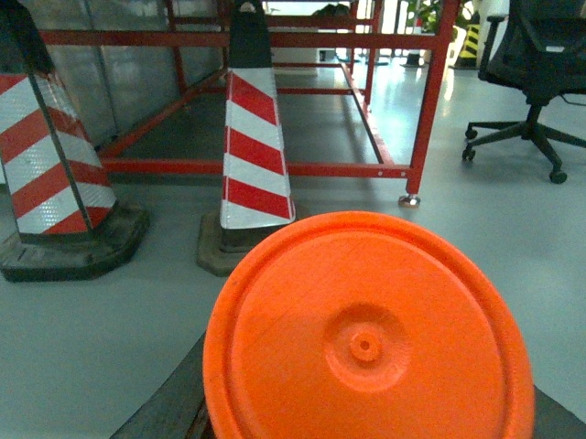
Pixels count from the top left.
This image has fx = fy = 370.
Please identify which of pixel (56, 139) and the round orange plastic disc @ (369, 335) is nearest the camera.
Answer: Between pixel (56, 139) and the round orange plastic disc @ (369, 335), the lens is nearest to the round orange plastic disc @ (369, 335).
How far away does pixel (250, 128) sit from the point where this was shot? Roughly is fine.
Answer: Seen from the camera, pixel (250, 128) lies at a depth of 93 centimetres.
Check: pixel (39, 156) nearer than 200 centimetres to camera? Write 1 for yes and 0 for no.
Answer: 1
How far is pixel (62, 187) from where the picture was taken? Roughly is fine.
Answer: Looking through the camera, pixel (62, 187) is about 94 centimetres away.
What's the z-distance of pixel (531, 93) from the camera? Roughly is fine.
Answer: The image puts pixel (531, 93) at a depth of 153 centimetres.
